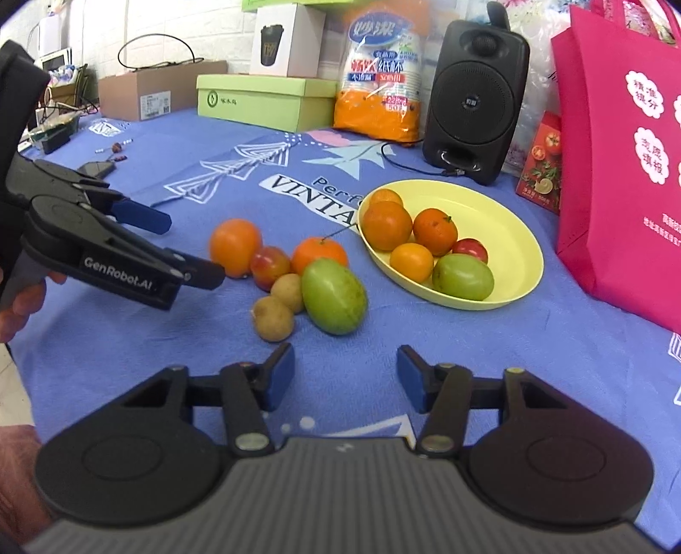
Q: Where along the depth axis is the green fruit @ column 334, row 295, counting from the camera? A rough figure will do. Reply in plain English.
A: Roughly 7 inches.
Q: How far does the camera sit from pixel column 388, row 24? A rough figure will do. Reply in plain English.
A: It's about 15 inches away.
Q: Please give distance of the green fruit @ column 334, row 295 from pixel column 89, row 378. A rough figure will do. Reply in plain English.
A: Approximately 7 inches.
